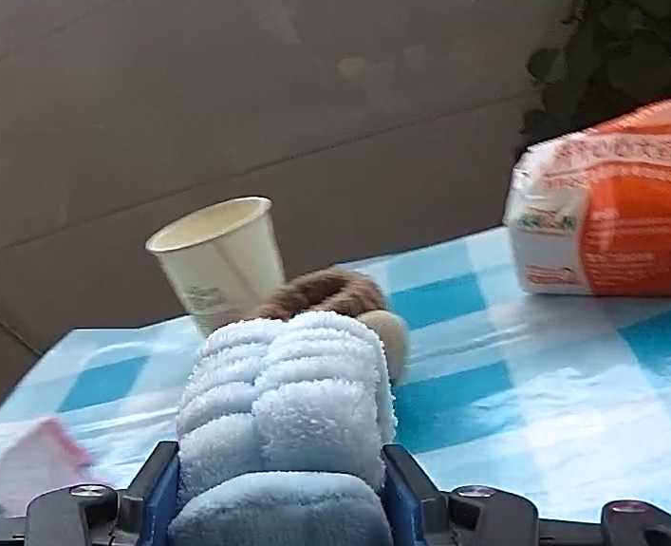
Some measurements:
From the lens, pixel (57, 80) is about 39.2 in away.
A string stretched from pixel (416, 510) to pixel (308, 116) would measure 35.5 in.
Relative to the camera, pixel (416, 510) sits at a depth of 4.0 in.
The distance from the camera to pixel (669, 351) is 11.2 in.
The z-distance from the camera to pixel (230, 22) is 36.8 in.
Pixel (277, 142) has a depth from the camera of 38.9 in.
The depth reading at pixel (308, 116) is 38.0 in.
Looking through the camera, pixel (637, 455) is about 9.1 in away.
